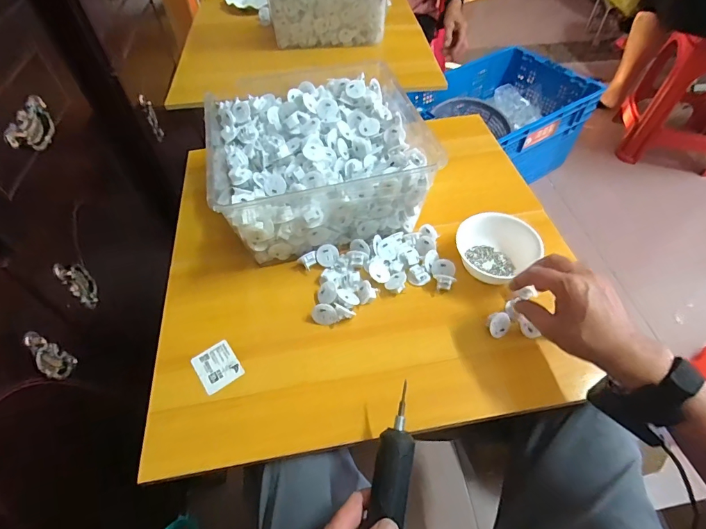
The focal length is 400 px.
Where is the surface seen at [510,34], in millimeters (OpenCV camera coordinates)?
(941, -1377, 2364)

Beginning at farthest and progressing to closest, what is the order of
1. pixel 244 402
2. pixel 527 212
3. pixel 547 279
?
pixel 527 212
pixel 244 402
pixel 547 279

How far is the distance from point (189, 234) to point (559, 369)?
1.805ft

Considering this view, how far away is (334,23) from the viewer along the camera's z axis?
0.87 meters

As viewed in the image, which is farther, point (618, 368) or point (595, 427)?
point (595, 427)

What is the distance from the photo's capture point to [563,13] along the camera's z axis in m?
2.11

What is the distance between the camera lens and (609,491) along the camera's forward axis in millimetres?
457

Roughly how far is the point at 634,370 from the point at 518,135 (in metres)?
0.89

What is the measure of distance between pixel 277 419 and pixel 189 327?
17.3 centimetres

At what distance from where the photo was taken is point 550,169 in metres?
1.35

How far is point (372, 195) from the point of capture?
0.52m

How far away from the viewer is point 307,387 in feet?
1.62

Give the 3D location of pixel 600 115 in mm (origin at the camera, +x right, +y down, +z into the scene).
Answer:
(972, -586, 1555)

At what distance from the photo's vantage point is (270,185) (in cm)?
58.3

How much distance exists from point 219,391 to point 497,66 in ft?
4.72

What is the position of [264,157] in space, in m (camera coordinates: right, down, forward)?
(-0.133, -0.160, 0.592)

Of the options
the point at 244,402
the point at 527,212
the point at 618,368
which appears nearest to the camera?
the point at 618,368

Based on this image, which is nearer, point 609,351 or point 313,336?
point 609,351

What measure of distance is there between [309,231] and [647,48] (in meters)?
1.55

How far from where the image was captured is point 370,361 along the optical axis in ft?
1.63

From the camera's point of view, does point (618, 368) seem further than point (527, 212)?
No

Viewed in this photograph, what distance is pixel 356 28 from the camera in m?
0.88

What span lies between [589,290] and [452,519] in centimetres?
63.7
